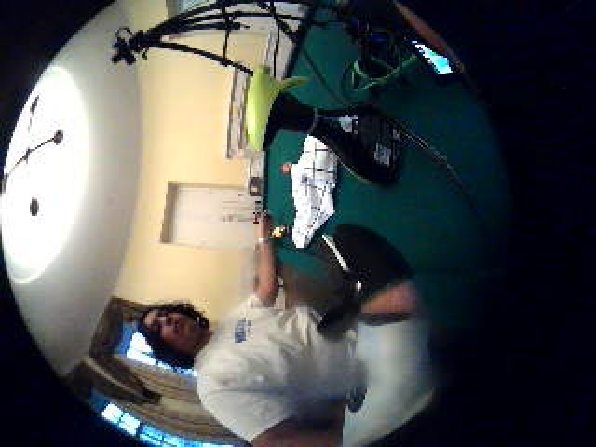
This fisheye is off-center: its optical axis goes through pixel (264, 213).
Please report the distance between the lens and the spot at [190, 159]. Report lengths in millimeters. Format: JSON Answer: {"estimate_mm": 2897}
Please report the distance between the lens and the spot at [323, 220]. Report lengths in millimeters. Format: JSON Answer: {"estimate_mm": 388}
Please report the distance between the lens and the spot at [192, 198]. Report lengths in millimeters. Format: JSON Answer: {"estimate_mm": 3272}
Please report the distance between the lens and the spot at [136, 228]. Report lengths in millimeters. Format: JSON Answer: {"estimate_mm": 2796}
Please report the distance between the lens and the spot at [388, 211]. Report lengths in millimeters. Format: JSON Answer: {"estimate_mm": 206}
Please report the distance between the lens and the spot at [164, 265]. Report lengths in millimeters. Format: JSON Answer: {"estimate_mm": 2510}
